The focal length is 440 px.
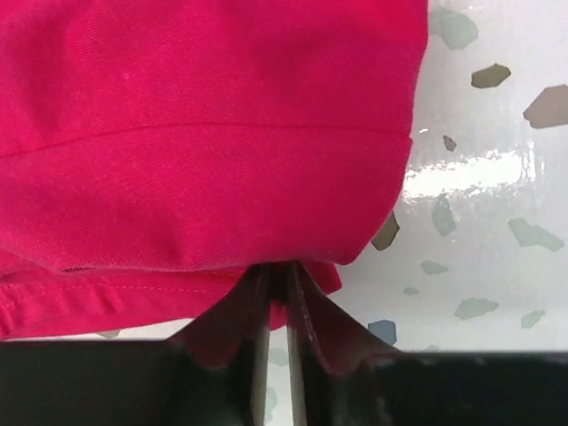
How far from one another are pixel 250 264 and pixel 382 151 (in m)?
0.048

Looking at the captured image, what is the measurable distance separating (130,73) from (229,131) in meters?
0.032

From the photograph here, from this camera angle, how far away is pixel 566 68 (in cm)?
12.1

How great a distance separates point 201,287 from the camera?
0.156 m

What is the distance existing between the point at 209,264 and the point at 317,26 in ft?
0.229

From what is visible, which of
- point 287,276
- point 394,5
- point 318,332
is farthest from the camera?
point 287,276

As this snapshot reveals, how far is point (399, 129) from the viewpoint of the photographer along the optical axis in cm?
11.8

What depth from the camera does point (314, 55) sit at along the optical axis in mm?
114

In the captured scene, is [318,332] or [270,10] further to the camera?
[270,10]

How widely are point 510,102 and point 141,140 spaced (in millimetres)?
106

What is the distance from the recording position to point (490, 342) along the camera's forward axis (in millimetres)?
153

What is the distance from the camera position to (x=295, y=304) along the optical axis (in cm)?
10.7

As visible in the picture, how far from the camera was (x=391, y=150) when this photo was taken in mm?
118

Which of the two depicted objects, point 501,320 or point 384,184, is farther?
point 501,320

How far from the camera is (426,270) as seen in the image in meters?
0.148

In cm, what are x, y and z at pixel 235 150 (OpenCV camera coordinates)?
(-1.3, -1.6, 11.5)

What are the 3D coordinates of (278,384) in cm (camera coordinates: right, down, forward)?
(-0.2, 6.9, 17.4)

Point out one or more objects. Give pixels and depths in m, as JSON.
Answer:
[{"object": "pink tee", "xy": [161, 88], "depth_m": 0.117}]
